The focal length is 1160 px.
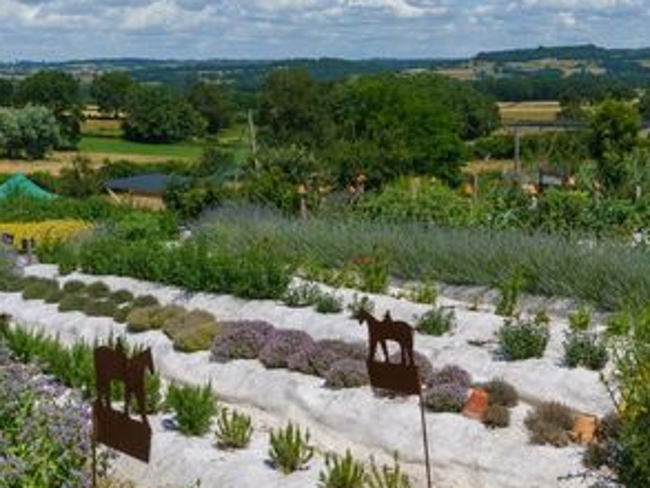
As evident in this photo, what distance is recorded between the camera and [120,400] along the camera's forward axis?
790 cm

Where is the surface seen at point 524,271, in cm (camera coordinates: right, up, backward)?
(201, -28, -1156)

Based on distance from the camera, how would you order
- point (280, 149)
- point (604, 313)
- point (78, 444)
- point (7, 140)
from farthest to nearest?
point (7, 140) > point (280, 149) > point (604, 313) > point (78, 444)

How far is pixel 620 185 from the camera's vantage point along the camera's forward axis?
18.8 meters

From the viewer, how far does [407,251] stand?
12.9 meters

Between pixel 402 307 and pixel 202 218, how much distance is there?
7.00 metres

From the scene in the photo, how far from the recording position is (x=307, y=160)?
67.6 ft

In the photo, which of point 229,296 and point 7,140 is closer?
point 229,296

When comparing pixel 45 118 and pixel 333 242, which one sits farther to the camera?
pixel 45 118

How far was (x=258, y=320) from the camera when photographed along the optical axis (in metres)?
10.5

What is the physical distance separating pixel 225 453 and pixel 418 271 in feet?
19.7

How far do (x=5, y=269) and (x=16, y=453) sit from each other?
9.30 metres

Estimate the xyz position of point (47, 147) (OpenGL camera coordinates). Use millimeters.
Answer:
(-17486, 6127, -74512)

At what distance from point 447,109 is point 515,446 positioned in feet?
201

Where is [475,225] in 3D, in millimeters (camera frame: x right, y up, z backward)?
(1968, 245, -15008)

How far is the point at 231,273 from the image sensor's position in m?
12.1

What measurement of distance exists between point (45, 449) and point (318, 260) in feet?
26.9

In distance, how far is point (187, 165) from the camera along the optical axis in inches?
2403

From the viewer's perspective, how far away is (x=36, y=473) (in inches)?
207

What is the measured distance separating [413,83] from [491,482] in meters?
62.2

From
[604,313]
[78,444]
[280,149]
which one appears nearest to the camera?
[78,444]

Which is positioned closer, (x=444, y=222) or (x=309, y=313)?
(x=309, y=313)

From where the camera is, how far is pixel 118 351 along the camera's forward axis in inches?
189
